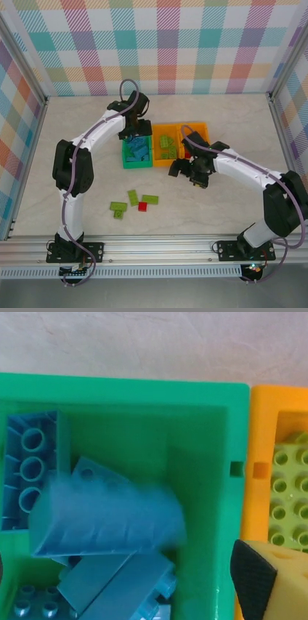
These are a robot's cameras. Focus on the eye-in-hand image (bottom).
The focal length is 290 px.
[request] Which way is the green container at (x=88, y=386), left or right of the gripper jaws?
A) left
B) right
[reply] A
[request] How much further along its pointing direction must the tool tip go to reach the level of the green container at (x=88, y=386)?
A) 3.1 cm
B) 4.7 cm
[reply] B
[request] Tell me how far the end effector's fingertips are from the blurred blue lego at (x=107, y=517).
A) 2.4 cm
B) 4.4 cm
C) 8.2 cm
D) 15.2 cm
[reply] B
